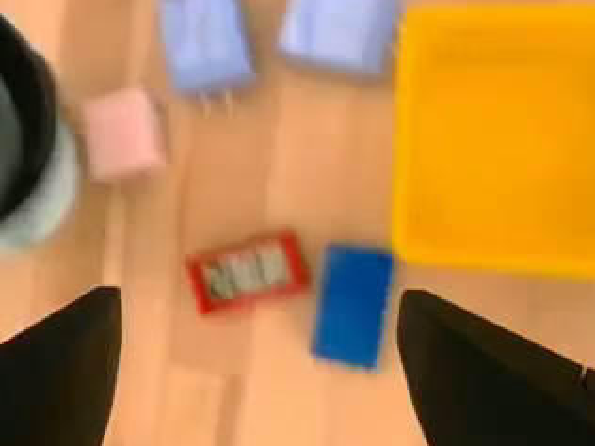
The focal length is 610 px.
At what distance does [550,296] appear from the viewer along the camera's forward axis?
0.332 meters

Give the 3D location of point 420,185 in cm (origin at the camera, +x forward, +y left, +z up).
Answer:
(33.7, -6.3, 2.0)

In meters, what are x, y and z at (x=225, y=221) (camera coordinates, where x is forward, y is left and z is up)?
(0.349, 0.043, 0.001)

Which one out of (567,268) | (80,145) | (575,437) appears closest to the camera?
(575,437)

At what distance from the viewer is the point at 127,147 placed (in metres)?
0.329

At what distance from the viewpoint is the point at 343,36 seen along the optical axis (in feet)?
1.043

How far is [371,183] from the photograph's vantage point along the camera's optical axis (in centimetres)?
34.1

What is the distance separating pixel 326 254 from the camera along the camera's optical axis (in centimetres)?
32.7

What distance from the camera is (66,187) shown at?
351mm

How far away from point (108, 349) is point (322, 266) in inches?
10.00

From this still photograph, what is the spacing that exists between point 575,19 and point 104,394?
27.1 centimetres

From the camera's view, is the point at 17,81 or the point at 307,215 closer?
the point at 17,81

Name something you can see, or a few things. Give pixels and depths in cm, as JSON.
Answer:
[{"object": "blue block", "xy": [356, 305], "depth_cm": 32.4}, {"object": "red packet", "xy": [243, 271], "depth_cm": 33.5}, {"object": "pinkish white block", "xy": [123, 132], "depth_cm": 33.0}]

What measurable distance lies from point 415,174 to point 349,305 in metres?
0.078

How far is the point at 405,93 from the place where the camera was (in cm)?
28.1

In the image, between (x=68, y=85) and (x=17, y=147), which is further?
(x=68, y=85)

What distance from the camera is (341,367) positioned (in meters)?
0.341

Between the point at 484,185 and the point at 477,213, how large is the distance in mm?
15
